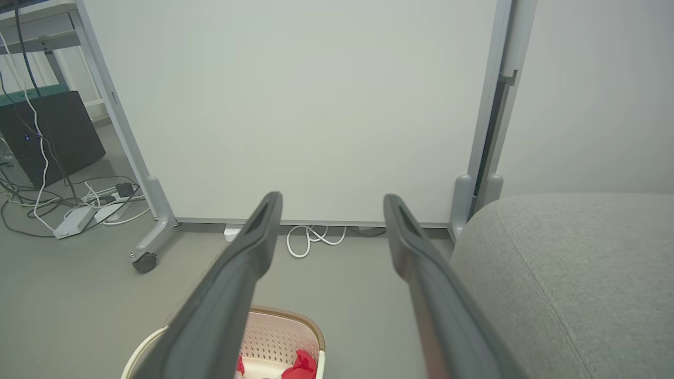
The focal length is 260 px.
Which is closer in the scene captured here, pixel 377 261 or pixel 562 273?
pixel 562 273

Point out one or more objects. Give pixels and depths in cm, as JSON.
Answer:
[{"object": "basket", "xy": [286, 329], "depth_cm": 47.4}, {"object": "seat", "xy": [568, 273], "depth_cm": 26.1}]

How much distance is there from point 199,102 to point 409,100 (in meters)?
0.55

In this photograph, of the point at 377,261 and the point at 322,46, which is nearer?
the point at 322,46

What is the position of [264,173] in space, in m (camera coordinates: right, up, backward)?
(-0.213, 0.039, -0.772)

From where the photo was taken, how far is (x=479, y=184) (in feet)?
2.34

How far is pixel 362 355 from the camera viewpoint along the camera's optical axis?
0.54 metres

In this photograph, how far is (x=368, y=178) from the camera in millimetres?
735

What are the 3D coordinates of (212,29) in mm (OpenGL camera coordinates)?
(-288, 373, -596)

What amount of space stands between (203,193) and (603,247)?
0.93 m

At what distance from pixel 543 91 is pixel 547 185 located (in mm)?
259

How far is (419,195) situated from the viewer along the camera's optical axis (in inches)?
29.19

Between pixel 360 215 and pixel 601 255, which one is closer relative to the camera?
pixel 601 255

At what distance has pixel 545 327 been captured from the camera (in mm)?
237

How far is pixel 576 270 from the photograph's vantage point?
0.851 ft

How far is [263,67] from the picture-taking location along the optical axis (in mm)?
624

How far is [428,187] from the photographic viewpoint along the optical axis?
726 millimetres

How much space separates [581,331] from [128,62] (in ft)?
3.27
